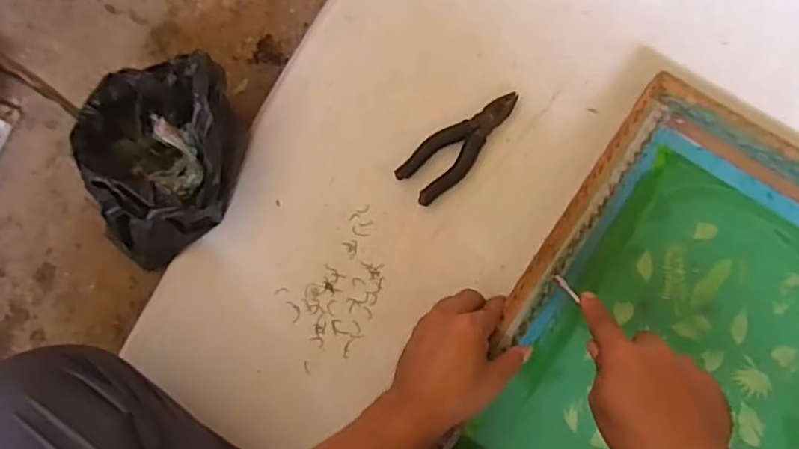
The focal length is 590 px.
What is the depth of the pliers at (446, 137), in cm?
60.5
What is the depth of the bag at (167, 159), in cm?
59.8
